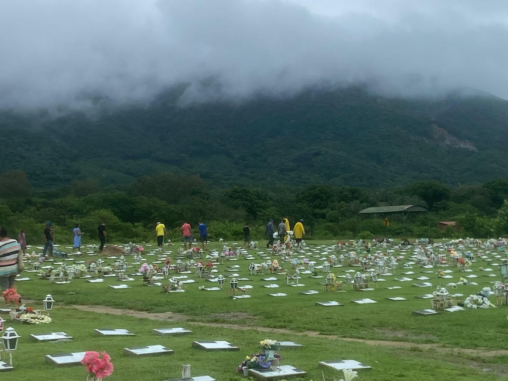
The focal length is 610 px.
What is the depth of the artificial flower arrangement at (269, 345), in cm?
749.6
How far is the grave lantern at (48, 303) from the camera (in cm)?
1232.8
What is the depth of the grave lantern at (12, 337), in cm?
741.8
